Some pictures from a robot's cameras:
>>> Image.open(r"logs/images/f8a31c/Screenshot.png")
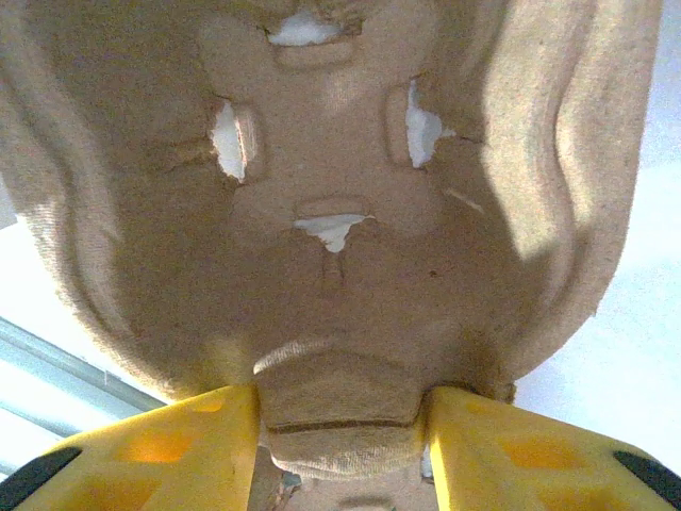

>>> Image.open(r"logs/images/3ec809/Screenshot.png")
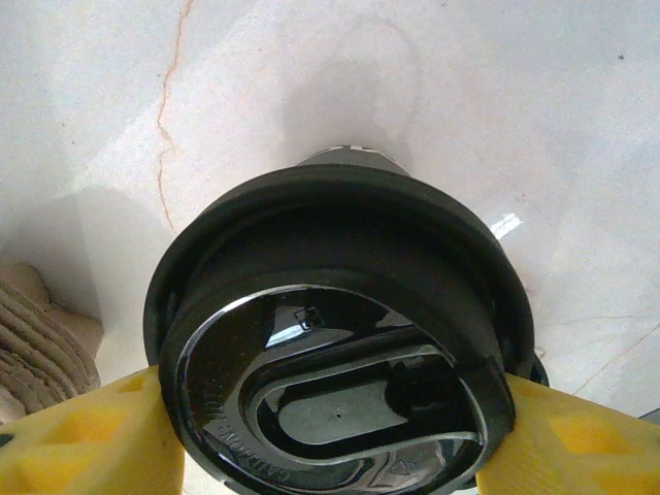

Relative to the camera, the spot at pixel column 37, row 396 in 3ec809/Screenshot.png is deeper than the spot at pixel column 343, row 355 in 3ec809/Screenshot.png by 7.3 cm.
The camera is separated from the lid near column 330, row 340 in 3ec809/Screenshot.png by 7.9 cm.
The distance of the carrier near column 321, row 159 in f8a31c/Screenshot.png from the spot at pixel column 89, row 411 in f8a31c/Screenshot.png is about 12.1 cm.
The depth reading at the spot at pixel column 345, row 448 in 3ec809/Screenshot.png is 8.8 cm.
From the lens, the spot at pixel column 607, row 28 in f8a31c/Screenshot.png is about 6.0 cm away.
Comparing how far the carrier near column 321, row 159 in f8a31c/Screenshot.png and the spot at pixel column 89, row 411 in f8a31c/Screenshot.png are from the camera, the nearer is the carrier near column 321, row 159 in f8a31c/Screenshot.png.
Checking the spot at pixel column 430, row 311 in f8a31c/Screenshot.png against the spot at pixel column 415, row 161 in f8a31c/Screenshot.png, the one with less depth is the spot at pixel column 430, row 311 in f8a31c/Screenshot.png.
